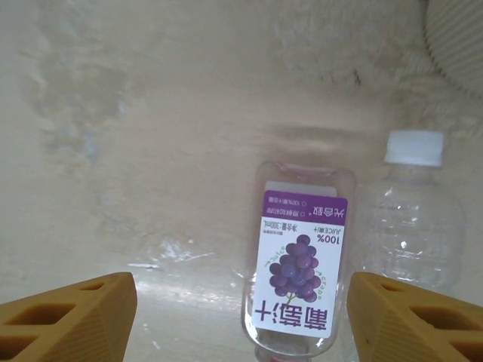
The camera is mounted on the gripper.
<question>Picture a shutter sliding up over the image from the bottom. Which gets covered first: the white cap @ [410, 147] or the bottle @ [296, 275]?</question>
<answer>the bottle</answer>
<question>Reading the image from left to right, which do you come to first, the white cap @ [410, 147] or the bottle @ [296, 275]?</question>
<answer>the bottle</answer>
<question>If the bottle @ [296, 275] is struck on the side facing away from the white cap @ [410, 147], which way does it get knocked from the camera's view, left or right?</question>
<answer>right</answer>
